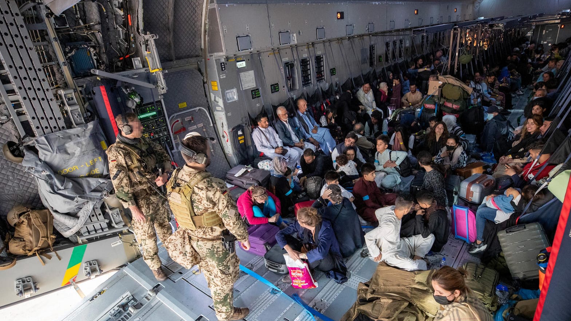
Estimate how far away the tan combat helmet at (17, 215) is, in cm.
399.2
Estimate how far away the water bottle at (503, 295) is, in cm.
352.0
